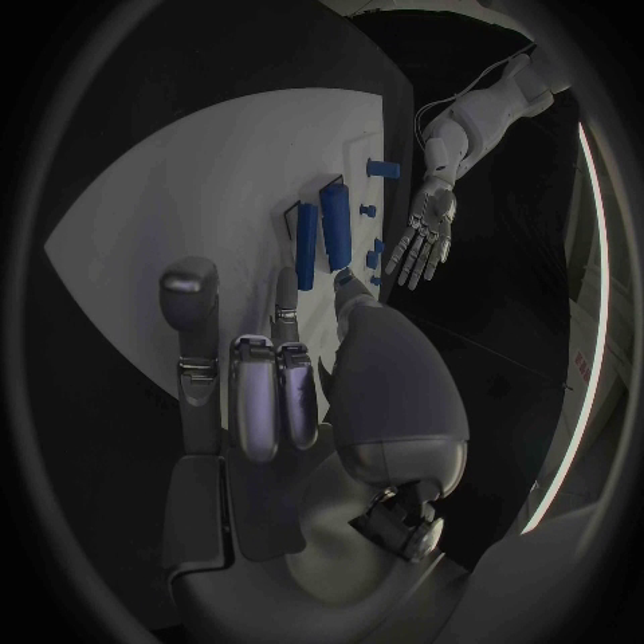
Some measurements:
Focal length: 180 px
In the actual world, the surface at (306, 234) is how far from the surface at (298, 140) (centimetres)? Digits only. 6.6
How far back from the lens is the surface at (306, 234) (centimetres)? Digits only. 12.3
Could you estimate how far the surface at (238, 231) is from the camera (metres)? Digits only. 0.103
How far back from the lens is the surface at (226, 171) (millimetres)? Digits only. 82
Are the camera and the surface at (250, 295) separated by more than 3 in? yes
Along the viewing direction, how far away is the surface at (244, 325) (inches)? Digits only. 5.0
